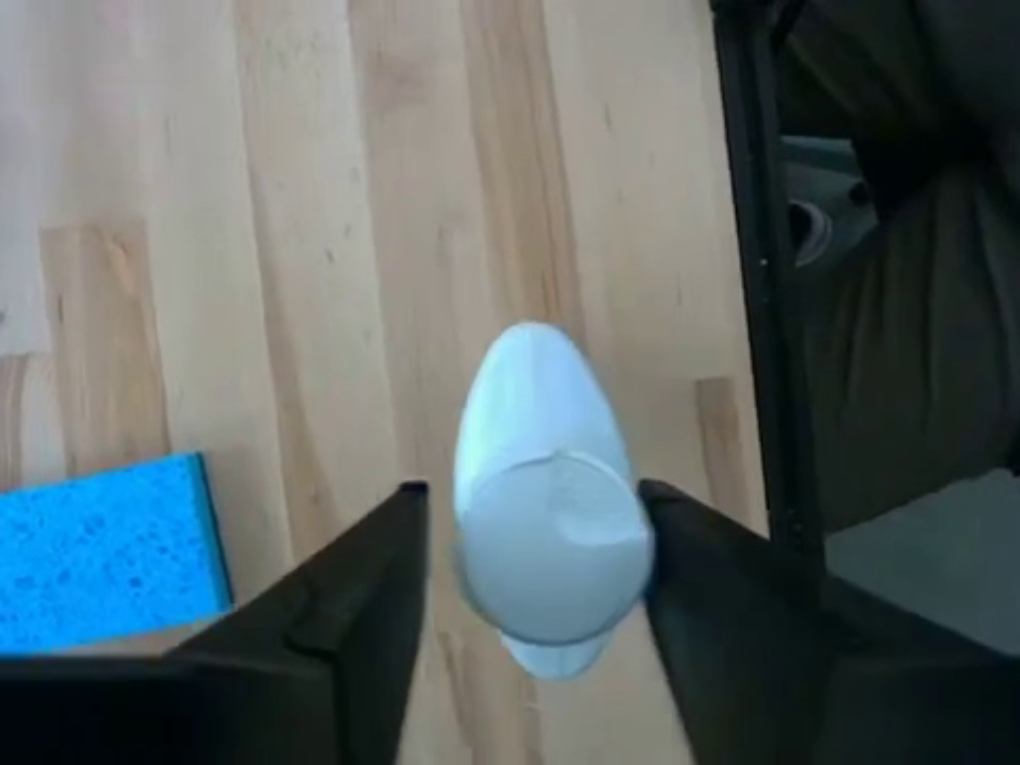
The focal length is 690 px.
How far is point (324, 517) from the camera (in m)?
0.27
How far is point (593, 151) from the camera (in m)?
0.27
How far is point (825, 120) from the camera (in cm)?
55.4
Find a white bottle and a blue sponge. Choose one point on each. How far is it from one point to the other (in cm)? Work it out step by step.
White bottle: pixel (536, 500), depth ≈ 8.7 cm
Blue sponge: pixel (79, 547), depth ≈ 25.5 cm
Difference in the image plane ≈ 16.2 cm
Depth difference = 25.5 - 8.7 = 16.8 cm
Total distance = sqrt(difference in the image plane^2 + depth difference^2) = sqrt(16.2^2 + 16.8^2) = 23.3 cm
